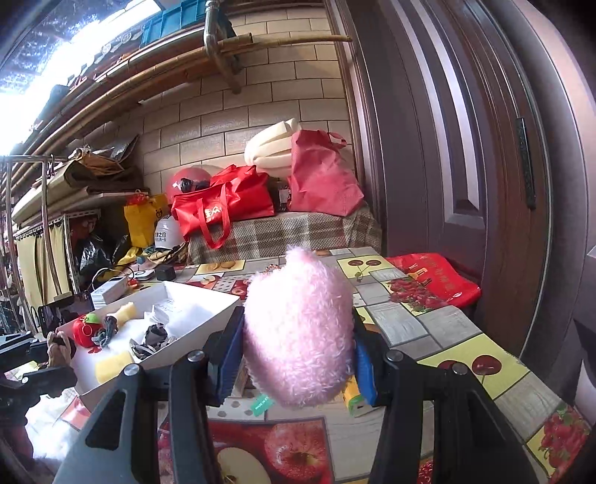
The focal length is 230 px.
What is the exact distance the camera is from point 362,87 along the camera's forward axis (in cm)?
74.2

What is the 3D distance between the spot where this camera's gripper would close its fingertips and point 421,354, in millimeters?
201

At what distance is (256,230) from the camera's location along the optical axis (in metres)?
0.84

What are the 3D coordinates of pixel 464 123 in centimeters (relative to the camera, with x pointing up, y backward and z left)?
(37.0, -44.5, -48.5)

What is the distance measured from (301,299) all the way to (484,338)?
0.29m

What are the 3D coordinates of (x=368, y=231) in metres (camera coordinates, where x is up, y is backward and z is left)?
(0.077, -0.785, -0.261)

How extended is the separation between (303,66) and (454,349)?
4.607 ft

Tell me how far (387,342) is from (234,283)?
0.40 m

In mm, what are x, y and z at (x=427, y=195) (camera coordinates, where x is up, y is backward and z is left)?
(218, -755, -506)

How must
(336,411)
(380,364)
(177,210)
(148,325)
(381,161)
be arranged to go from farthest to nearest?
(177,210)
(381,161)
(148,325)
(336,411)
(380,364)

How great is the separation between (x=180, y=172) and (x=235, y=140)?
0.34 m

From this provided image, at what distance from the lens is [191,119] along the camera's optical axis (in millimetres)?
1051

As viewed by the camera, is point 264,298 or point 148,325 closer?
point 264,298

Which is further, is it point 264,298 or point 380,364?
point 264,298

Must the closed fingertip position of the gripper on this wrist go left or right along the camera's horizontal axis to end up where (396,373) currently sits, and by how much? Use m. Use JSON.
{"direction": "right", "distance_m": 0.033}

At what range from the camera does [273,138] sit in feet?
2.70

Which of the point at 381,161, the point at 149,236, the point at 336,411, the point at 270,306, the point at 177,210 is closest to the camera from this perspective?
the point at 270,306

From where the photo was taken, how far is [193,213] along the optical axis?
0.82 m

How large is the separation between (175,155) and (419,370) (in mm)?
1396

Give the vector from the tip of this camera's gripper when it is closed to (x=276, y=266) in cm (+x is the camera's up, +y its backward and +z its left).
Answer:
(-0.1, -51.8, 5.5)

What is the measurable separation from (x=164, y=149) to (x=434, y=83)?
1365 mm

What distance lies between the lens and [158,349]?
242mm

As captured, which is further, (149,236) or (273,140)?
(149,236)

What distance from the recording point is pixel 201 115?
3.440 ft

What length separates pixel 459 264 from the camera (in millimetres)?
594

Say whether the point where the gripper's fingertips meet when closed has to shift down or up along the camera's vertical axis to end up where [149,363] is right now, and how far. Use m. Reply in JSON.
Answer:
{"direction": "down", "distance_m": 0.093}

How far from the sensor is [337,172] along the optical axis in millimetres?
768
